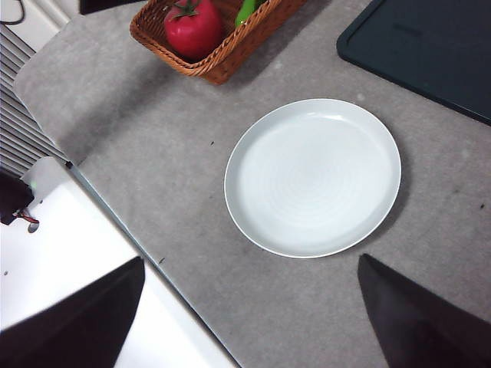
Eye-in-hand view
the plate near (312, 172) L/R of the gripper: right
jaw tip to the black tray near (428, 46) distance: 38.3cm
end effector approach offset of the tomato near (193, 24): 38.3cm
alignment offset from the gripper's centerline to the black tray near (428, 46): 20.0cm to the right, 7.4cm up
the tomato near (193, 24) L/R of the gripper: left
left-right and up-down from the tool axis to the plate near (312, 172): 6.6cm to the right, 5.4cm down
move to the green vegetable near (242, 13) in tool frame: 1.2cm to the left, 11.6cm up, 41.2cm forward
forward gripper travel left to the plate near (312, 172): 25.2cm
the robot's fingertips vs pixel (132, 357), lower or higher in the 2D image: higher
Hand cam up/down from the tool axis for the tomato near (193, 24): up
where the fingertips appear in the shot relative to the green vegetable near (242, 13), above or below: below
